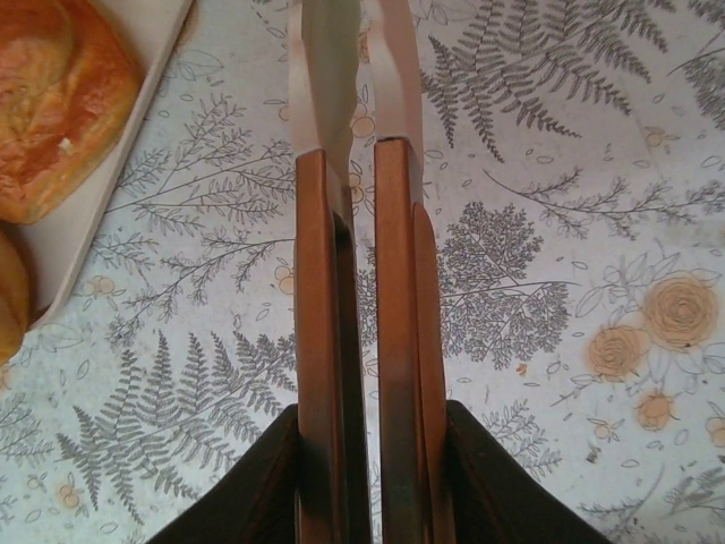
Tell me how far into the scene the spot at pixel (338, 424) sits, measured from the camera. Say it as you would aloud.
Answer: Eight centimetres.
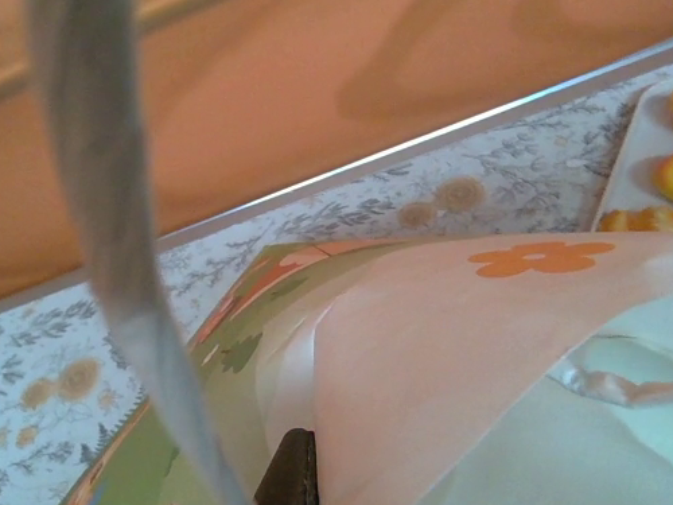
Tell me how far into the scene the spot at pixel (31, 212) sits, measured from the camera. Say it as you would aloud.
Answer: Forty-nine centimetres.
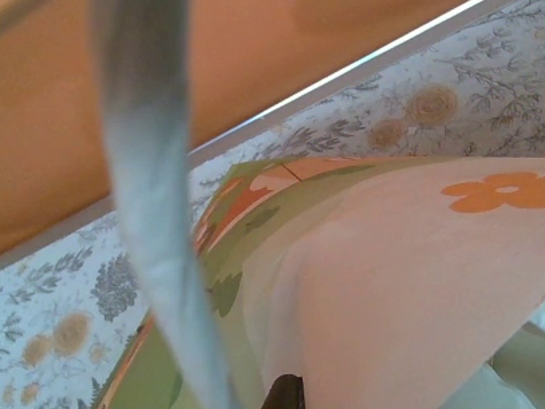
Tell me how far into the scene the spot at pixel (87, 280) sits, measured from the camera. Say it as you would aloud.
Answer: Forty-eight centimetres.
